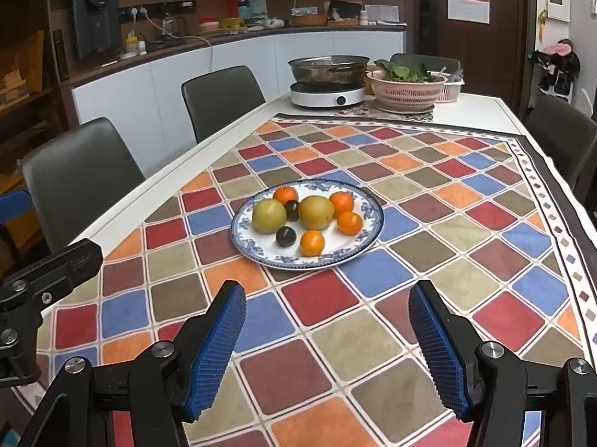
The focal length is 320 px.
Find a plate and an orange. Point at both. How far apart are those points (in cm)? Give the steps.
Plate: pixel (257, 245), depth ≈ 41.6 cm
Orange: pixel (312, 243), depth ≈ 39.3 cm
Gap across the image ≈ 7.4 cm
Depth gap = 41.6 - 39.3 = 2.3 cm
Distance = √(gap across the image² + depth gap²) = √(7.4² + 2.3²) = 7.7 cm
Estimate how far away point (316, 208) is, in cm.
43.0
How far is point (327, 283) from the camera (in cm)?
36.6
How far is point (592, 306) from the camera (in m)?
0.283
